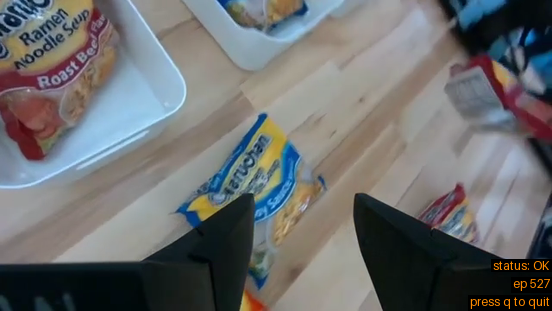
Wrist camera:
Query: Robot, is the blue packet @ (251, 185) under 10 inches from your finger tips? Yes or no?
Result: Yes.
